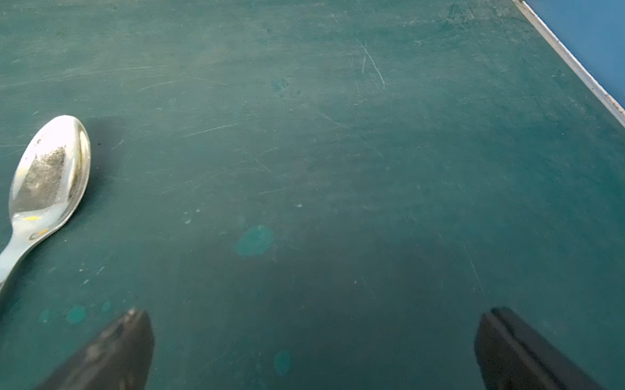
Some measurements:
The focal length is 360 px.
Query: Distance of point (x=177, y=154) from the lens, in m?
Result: It's 0.231m away.
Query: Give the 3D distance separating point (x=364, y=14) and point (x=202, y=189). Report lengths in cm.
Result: My estimate is 22.2cm.
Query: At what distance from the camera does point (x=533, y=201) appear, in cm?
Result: 21.3cm, roughly.
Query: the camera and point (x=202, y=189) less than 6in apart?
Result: No
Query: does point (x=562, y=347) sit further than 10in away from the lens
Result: No
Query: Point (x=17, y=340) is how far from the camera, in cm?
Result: 17.1cm from the camera.
